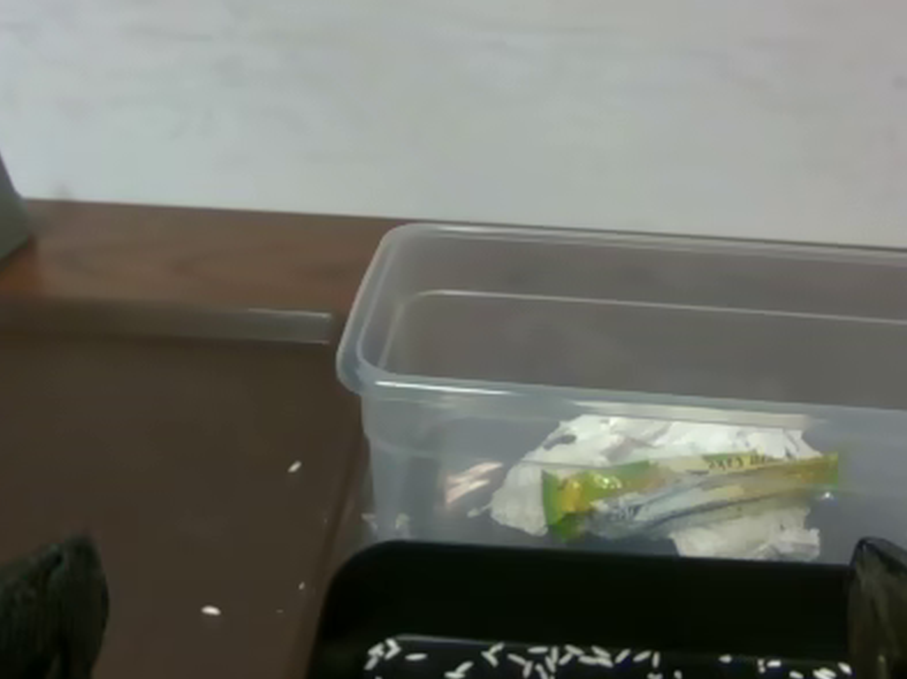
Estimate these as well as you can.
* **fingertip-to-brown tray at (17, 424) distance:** 0.360 metres
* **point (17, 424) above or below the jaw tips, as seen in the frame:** above
